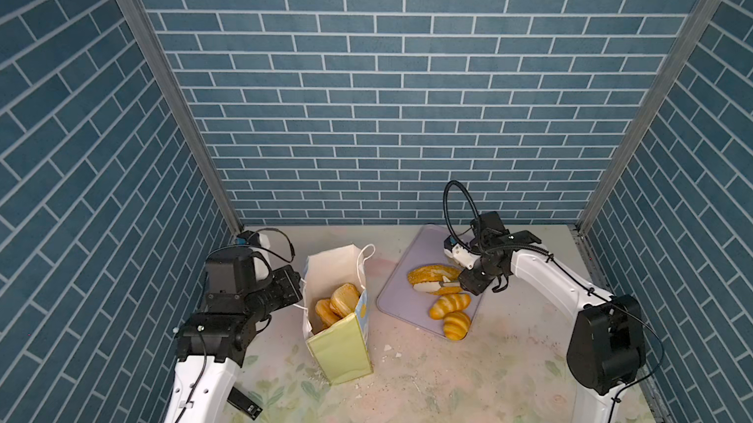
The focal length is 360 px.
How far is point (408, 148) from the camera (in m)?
1.059
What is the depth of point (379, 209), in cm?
124.1
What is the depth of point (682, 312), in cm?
84.5
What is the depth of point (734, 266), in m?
0.716
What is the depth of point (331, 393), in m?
0.884
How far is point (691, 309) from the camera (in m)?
0.818
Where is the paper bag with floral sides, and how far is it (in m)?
(334, 290), 0.850 m
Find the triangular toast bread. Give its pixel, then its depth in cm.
(343, 302), 82.3 cm
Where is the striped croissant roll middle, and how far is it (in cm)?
(442, 305), 100.3 cm
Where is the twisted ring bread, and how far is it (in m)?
(325, 315), 0.834 m
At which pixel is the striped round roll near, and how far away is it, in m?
(456, 324), 0.951 m
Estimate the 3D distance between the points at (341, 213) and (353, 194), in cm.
9.8
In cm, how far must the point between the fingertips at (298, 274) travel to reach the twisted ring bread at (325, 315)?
14.0
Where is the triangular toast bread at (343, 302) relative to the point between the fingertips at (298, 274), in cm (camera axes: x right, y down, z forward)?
8.0, 6.5, 8.4
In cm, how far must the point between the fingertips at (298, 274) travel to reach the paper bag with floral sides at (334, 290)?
13.0
